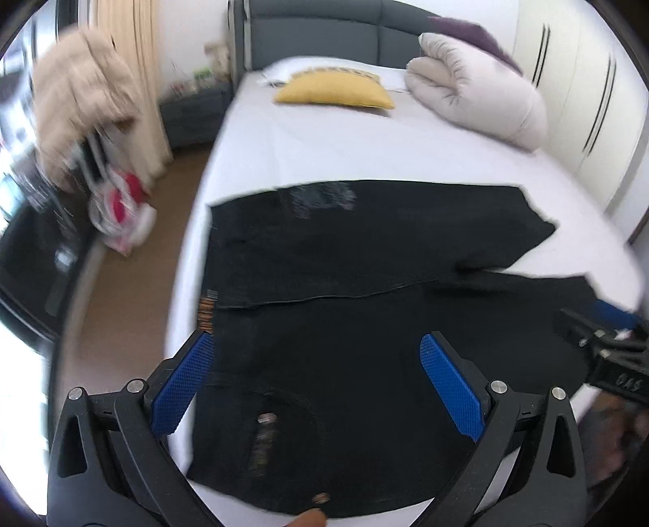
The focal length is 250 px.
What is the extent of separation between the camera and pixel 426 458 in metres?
0.166

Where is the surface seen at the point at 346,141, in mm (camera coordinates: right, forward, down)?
(70, 591, -327)

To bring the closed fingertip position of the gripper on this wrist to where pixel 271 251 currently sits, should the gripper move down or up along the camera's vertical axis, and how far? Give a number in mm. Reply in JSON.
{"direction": "up", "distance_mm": 55}

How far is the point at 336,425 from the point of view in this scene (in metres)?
0.189

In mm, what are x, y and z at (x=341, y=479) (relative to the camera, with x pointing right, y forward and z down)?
(19, 156, 180)

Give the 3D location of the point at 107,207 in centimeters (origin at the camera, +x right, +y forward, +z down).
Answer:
(-108.2, 91.6, -30.5)

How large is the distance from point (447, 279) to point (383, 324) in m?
0.117

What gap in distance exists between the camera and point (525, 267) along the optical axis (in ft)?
1.073

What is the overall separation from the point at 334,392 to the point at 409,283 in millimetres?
158

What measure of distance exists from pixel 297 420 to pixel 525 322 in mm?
322

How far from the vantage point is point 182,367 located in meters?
0.078

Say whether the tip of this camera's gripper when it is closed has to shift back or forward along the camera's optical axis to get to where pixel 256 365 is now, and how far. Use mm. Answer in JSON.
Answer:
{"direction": "forward", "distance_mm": 90}

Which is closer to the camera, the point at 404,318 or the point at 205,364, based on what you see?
the point at 205,364

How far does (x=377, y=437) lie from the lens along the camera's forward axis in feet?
0.599

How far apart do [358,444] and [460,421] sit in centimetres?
15.1

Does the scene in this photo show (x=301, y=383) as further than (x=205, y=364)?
Yes

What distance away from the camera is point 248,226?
34.2 centimetres

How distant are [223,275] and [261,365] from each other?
122mm

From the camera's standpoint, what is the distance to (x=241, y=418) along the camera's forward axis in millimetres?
185

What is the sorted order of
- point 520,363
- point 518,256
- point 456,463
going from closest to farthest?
point 456,463 < point 520,363 < point 518,256

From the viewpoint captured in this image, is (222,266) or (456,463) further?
(222,266)

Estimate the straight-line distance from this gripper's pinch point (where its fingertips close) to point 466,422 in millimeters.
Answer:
86

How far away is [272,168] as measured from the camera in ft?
1.584

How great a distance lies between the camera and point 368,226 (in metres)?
0.357

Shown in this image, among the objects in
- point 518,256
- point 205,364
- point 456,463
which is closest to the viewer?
point 205,364

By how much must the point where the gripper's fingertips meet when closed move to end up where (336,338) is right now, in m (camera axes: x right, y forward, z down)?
(0.017, 0.113, 0.036)

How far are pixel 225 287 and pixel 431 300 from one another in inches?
9.57
